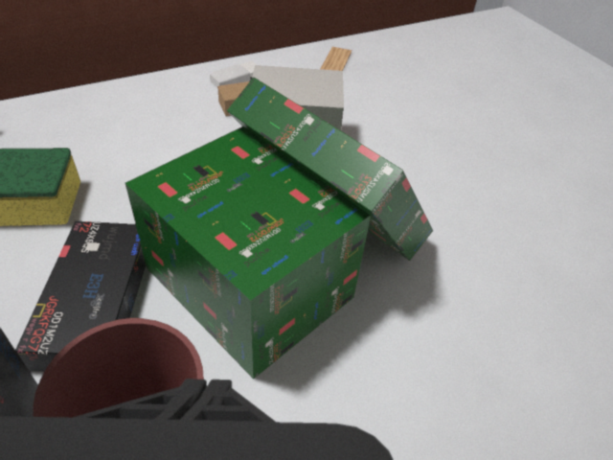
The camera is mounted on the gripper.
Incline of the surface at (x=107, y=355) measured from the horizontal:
82 deg
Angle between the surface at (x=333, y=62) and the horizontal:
0 deg
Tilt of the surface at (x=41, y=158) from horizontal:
0 deg
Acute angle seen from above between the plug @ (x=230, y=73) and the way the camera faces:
49 deg
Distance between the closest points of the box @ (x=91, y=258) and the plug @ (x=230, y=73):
23.6 cm
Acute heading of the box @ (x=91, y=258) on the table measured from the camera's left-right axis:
89 deg
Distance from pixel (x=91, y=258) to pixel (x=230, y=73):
29.7 cm
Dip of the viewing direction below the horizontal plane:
46 deg
